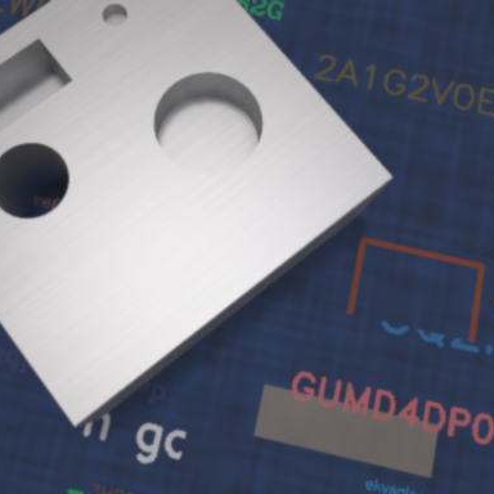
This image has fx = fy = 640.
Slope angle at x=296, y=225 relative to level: 0 degrees
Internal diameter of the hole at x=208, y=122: 4.4 centimeters
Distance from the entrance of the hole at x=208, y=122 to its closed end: 2.2 centimeters
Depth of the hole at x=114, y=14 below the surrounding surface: 0.7 centimeters
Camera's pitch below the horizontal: 77 degrees
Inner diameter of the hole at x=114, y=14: 1.0 centimeters
